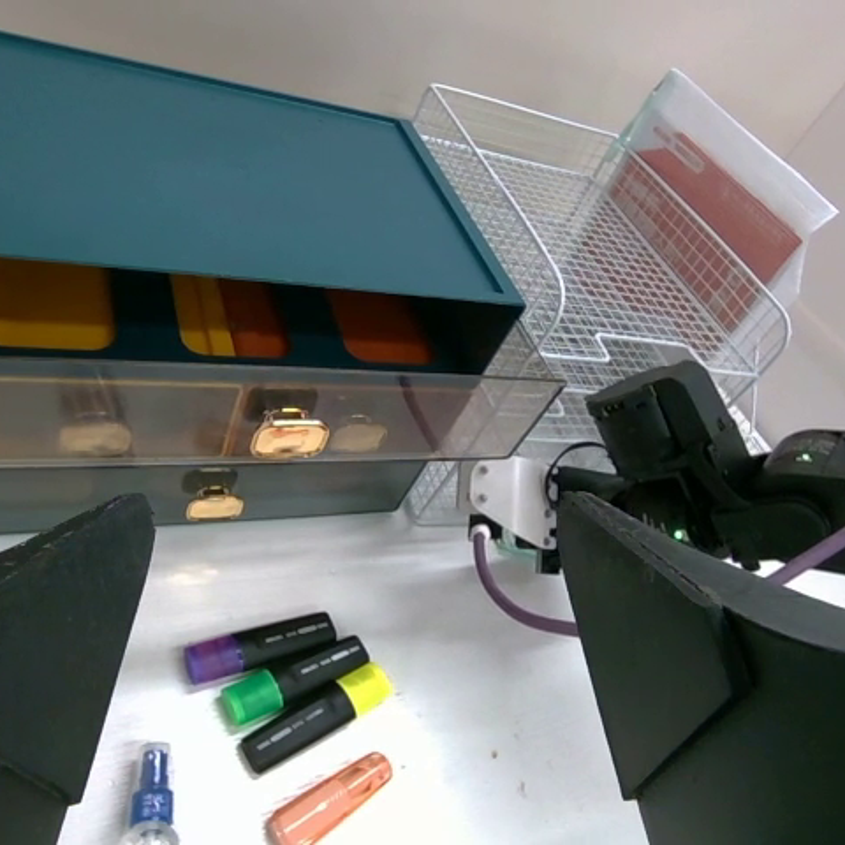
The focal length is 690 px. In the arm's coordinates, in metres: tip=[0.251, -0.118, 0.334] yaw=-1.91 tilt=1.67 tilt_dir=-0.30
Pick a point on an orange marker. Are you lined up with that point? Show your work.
Orange marker: pixel (314, 814)
Going straight down, the gripper lands at: (252, 696)
Offset right in the picture: about 0.078 m
Offset up in the picture: about 0.032 m (measured in the arm's xy plane; from this camera angle, the point appears below the landing spot)
Picture right, in the arm's axes = (cos(yaw), sin(yaw)) = (cos(-1.91), sin(-1.91)) = (-0.333, -0.943)
Picture up, in the arm's axes = (-sin(yaw), cos(yaw)) = (0.943, -0.333)
Move = offset right * picture right + offset up * picture up = 0.078 * (-0.333, -0.943) + 0.032 * (0.943, -0.333) = (0.004, -0.084) m
Target = tip + move = (0.251, -0.118) + (0.004, -0.084) = (0.255, -0.202) m
Length of the move = sqrt(0.004^2 + (-0.084)^2) = 0.084 m
Lined up (within 0.02 m)? 0.084 >= 0.02, so no
